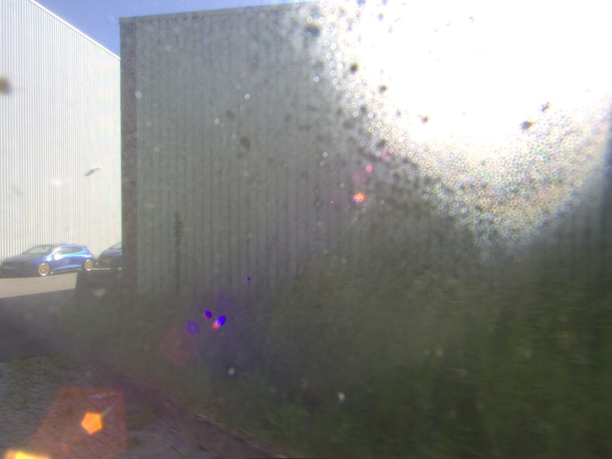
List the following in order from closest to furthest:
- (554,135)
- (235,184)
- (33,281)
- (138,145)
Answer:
(554,135), (235,184), (138,145), (33,281)

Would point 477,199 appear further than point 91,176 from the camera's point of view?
No

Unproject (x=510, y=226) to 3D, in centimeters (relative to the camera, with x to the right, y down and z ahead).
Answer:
(312, -4, 591)

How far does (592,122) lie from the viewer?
18.8 ft

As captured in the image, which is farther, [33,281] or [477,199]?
[33,281]

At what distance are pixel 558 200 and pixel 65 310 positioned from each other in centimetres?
939

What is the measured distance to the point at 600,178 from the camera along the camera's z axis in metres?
5.67

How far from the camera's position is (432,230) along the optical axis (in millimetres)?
6179

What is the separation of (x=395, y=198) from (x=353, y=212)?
706 mm

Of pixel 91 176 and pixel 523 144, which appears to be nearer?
pixel 523 144

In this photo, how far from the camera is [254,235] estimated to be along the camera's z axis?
22.3ft

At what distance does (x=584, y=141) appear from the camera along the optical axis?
572cm

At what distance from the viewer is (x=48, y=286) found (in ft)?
40.3

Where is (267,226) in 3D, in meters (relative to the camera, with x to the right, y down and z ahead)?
(-0.70, -0.05, 6.75)

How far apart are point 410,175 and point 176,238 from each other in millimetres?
4418

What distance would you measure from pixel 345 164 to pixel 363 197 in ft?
2.01

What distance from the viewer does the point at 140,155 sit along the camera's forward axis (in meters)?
7.31

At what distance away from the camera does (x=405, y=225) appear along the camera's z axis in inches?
244

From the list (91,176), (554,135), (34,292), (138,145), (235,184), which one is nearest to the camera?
(554,135)

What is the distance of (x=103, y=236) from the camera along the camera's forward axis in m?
25.6

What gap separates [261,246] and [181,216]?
1.72m

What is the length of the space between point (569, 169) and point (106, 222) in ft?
88.8

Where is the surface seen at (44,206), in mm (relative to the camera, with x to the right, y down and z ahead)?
(-15239, -1301, 21177)
